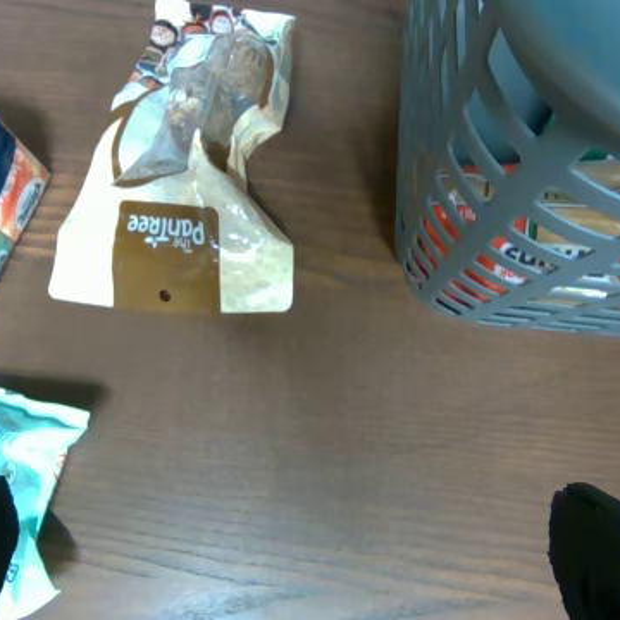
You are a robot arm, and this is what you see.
Which side edge of the image is the beige snack packet at (173, 247) not nearer to than the teal packet at (16, 436), right or left?
Answer: left
Which side of the photo, top or bottom, should a crop start from so that the beige snack packet at (173, 247) disappears before the teal packet at (16, 436)?
Answer: top
Cropping away the half of the image without the beige snack packet at (173, 247), which half would be kept, right or left?
Answer: left
Does a band rising from the image's bottom edge touch the teal packet at (16, 436) before it touches the beige snack packet at (173, 247)?
Answer: yes
